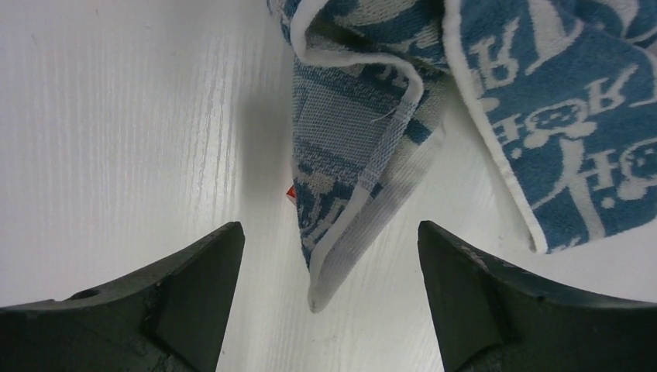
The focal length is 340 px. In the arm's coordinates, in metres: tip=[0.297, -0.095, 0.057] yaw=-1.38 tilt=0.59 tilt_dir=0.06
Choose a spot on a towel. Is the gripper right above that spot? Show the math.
Towel: pixel (548, 61)
Going straight down, the gripper lands at: (329, 228)
Offset right in the image ≈ 0.087 m
Offset up in the image ≈ 0.071 m
Image right, in the arm's axes = (cos(yaw), sin(yaw)) = (cos(-1.38), sin(-1.38)) = (0.190, -0.982)
Image up, in the arm's axes = (-sin(yaw), cos(yaw)) = (0.982, 0.190)
Move = offset right × image right + offset up × image up = 0.087 × (0.190, -0.982) + 0.071 × (0.982, 0.190) = (0.086, -0.072) m
New position = tip + move = (0.297, -0.095) + (0.086, -0.072) = (0.383, -0.167) m
Length of the move = √(0.086² + (-0.072)²) = 0.112 m
Lined up (within 0.02 m)? 0.112 ≥ 0.02, so no
